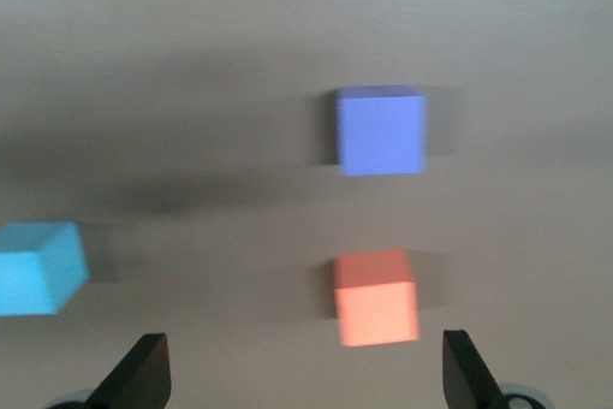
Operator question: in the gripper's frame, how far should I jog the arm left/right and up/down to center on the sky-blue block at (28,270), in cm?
24.5 cm left / 4.9 cm down
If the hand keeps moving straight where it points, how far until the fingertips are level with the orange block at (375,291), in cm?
roughly 22.2 cm
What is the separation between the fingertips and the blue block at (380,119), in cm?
roughly 20.8 cm
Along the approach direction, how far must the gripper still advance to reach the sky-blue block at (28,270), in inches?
roughly 8.6 in
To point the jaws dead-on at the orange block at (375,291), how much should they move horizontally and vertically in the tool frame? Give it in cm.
4.5 cm right / 6.9 cm down
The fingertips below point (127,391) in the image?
no
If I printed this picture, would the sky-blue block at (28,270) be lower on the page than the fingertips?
no
